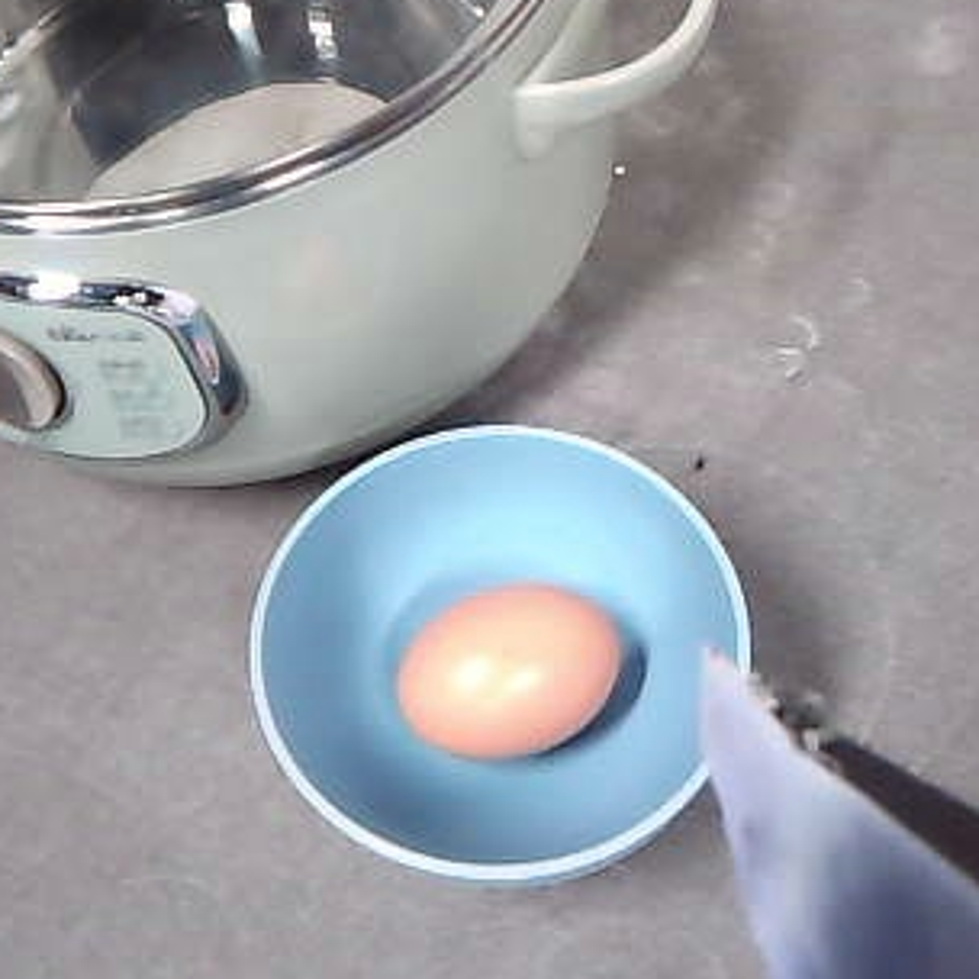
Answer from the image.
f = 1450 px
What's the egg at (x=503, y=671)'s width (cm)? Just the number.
5.7
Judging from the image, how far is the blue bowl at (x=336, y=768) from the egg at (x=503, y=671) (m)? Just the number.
0.049
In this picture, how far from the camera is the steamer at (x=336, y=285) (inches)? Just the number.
14.4
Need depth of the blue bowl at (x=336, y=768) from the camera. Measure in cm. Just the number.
36.3
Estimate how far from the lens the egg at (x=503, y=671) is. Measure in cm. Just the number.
36.5
